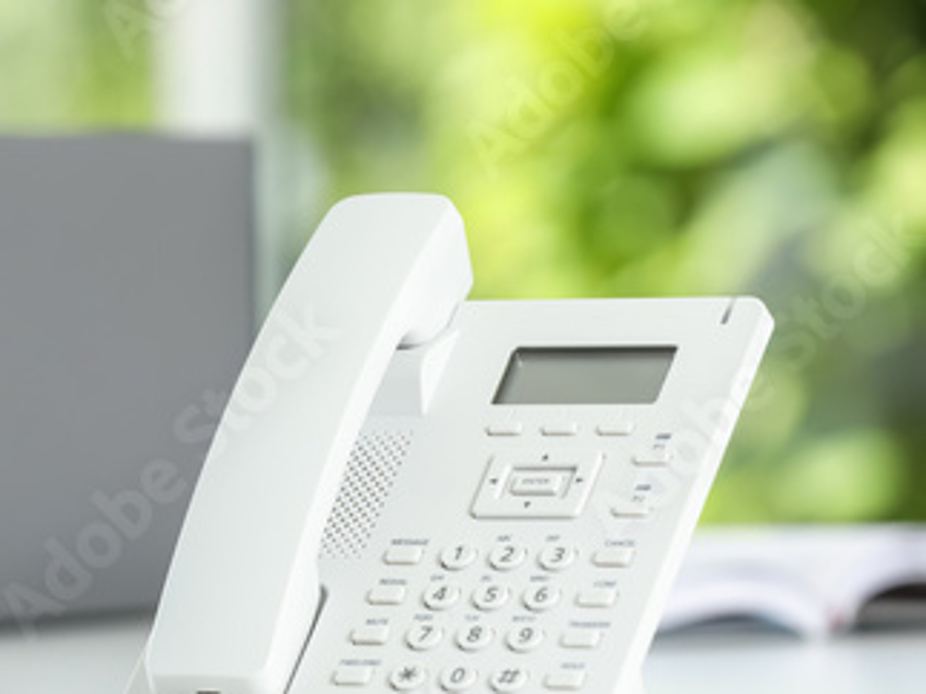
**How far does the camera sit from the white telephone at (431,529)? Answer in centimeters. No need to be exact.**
107 cm

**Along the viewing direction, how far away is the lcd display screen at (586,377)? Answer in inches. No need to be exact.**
43 in

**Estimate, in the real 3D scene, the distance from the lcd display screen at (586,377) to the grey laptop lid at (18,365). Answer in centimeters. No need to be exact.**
54 cm

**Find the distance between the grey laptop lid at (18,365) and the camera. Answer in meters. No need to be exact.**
1.59 m

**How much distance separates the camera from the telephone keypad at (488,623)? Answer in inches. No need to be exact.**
40 in

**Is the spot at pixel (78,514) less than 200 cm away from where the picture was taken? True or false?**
true

